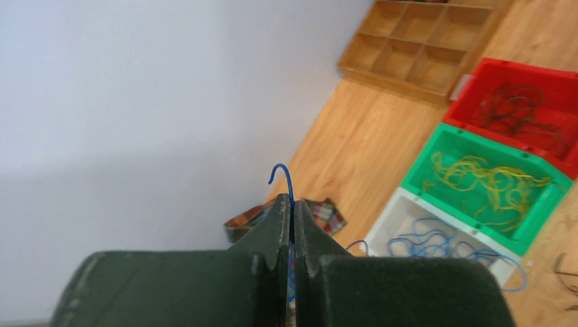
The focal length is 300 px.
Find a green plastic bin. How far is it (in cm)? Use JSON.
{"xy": [454, 142], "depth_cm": 48.0}
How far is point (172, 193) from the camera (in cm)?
57.5
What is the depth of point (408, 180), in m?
0.47
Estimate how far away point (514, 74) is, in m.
0.44
